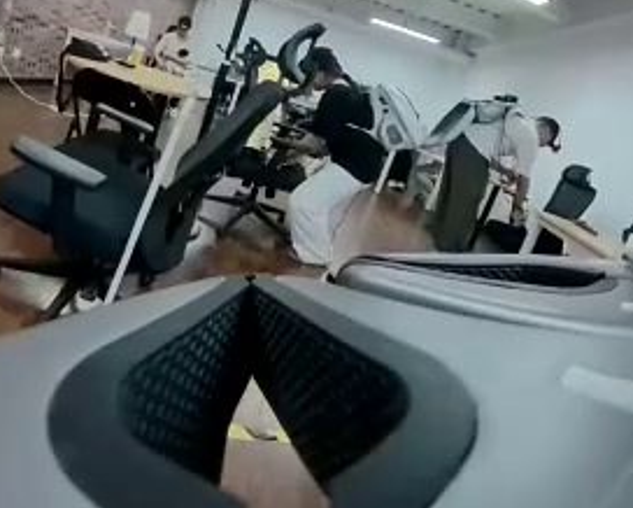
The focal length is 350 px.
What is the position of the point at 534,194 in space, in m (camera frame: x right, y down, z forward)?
(2.377, -0.486, 3.692)

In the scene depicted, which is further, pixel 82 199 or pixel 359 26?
pixel 359 26

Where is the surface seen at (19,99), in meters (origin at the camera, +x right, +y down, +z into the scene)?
(-2.790, -1.240, 2.343)

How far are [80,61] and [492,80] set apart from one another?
17.441 feet

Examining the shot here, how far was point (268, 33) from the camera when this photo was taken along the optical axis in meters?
4.65

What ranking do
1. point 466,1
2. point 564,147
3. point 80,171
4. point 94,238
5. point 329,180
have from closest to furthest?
point 80,171 → point 94,238 → point 329,180 → point 564,147 → point 466,1

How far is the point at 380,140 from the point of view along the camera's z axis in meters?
1.93

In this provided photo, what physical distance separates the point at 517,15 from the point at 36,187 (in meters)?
5.84

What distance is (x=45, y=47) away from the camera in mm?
2647

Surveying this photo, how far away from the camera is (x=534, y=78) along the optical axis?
383.2 centimetres

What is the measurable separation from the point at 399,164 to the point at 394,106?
309.6 cm

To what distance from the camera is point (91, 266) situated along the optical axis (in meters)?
1.10

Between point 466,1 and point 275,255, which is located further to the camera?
point 466,1

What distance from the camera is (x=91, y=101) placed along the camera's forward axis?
4.100ft

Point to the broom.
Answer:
[171, 150]

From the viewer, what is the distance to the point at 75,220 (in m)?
0.82

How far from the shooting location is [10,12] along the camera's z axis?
1.97 m

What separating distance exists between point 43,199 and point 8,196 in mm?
100
